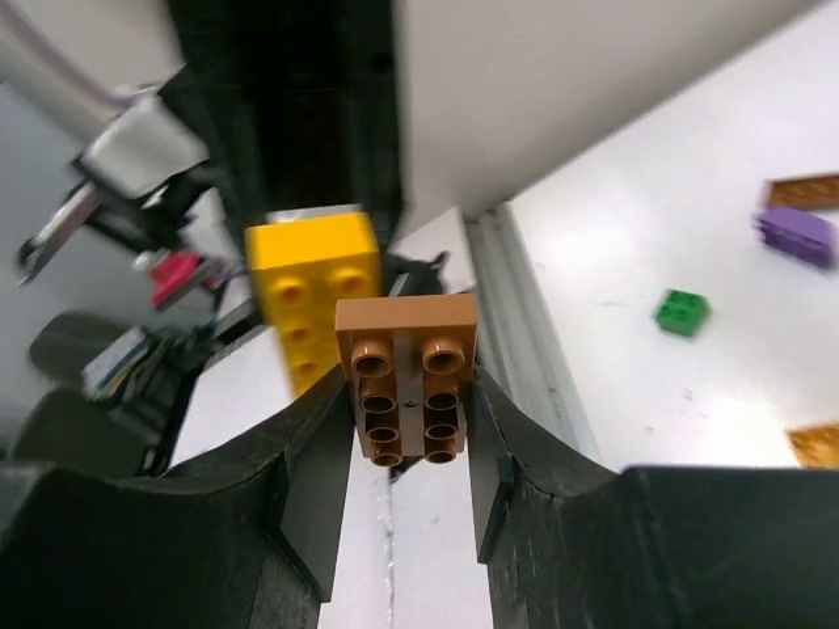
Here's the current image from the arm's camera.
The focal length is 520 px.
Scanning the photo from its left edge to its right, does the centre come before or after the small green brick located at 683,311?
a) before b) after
a)

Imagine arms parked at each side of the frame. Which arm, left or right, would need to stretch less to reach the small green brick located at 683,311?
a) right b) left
a)

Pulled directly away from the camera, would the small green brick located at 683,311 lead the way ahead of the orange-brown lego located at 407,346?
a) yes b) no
a)

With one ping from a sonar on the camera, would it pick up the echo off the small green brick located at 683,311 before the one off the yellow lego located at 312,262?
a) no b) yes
a)

